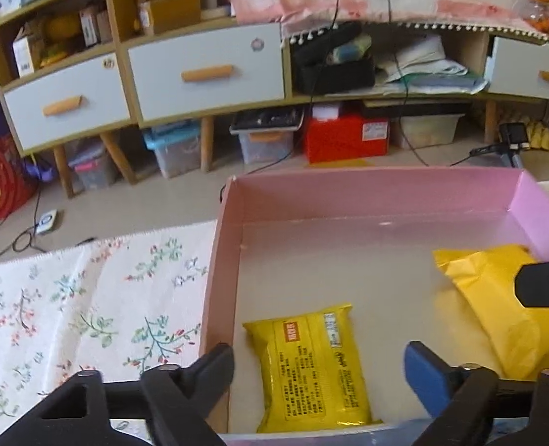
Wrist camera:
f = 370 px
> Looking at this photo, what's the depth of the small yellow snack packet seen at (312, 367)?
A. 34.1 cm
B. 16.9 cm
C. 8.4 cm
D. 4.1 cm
B
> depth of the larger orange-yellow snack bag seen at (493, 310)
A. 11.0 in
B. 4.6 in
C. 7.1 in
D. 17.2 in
C
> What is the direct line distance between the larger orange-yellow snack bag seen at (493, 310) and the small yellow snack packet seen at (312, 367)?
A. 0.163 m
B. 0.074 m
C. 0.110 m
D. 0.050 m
C
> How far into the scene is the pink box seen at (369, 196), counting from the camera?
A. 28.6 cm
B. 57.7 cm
A
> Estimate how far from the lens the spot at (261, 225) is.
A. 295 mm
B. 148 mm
A
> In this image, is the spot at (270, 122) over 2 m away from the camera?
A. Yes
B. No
B
